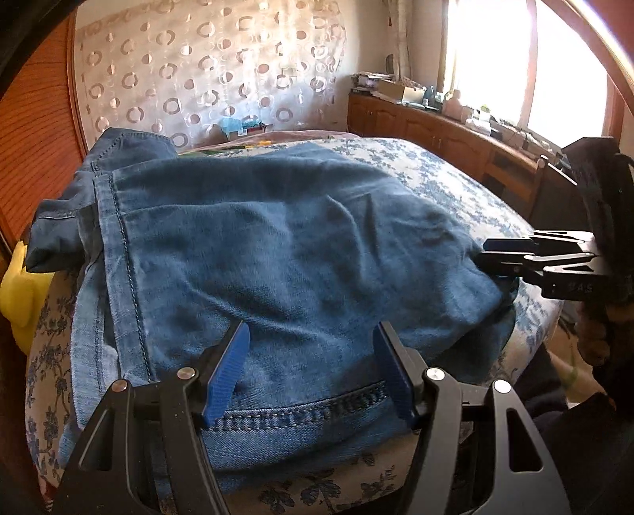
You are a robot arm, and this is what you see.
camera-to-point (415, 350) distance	0.085 metres
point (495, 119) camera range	1.093 metres
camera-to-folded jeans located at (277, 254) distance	0.142 metres
